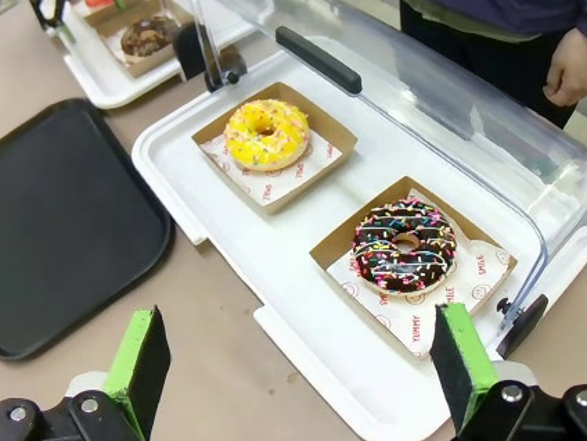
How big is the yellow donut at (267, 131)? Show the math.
True size ≈ 9.2 cm
Edge pixels: (224, 135), (308, 135)
Apparent size = 308 - 224 = 84 px
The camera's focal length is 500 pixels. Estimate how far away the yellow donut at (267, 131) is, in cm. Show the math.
Distance from the camera = focal length * true size / apparent size = 500 * 9.2 / 84 = 54.8 cm
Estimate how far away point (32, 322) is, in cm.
45.0
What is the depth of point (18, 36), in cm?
81.9
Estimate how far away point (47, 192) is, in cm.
56.3
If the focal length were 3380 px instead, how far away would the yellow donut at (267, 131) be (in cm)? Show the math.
Distance from the camera = focal length * true size / apparent size = 3380 * 9.2 / 84 = 370.2 cm
